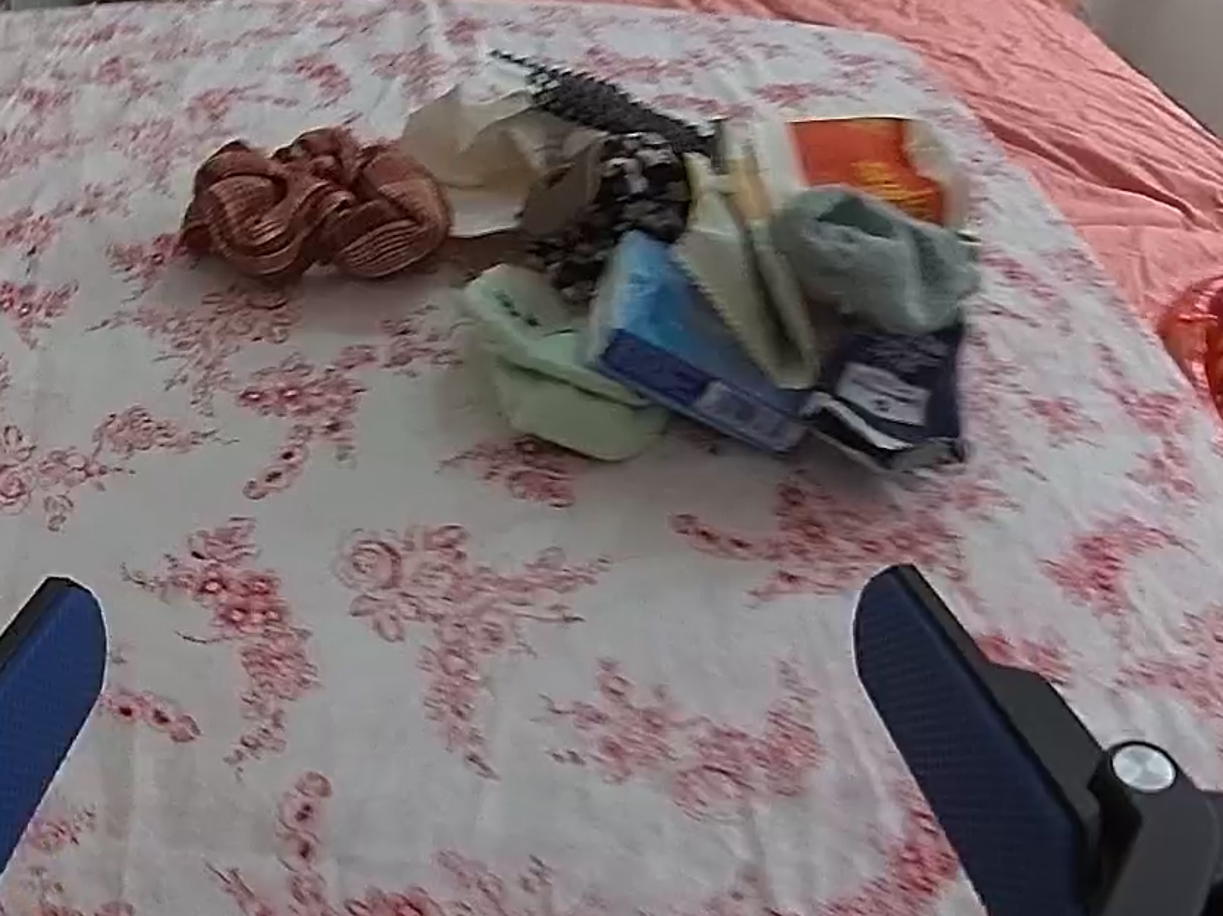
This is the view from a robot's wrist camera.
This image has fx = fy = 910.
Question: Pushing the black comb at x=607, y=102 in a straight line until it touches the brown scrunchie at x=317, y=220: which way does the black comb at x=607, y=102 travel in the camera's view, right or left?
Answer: left

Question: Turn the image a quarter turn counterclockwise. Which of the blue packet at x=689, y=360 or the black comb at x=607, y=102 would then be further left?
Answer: the black comb

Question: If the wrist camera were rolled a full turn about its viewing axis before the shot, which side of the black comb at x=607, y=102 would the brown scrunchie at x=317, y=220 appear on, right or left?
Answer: left

